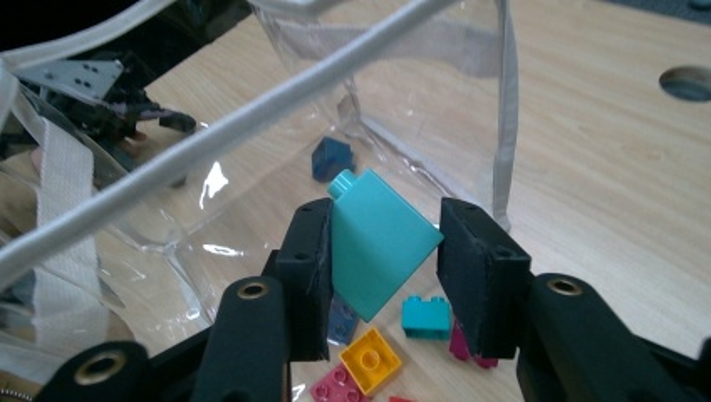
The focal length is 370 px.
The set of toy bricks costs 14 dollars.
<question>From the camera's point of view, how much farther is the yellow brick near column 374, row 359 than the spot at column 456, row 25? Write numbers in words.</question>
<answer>five centimetres</answer>
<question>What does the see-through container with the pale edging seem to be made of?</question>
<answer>It seems to be made of clear, flexible plastic with white or grey fabric-like trim.</answer>
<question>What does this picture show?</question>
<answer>A black robotic gripper holds a teal toy brick near a clear plastic bag, with more colourful bricks below on a light wooden surface.</answer>
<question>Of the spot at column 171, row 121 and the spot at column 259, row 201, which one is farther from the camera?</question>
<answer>the spot at column 171, row 121</answer>
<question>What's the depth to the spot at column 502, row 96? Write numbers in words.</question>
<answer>nineteen centimetres</answer>
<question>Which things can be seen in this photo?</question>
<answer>Toy bricks, black gripper jaws, a clear bag, a wooden surface</answer>
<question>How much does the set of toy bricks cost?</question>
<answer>14 dollars</answer>
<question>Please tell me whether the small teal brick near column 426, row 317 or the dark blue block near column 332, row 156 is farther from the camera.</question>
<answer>the dark blue block</answer>
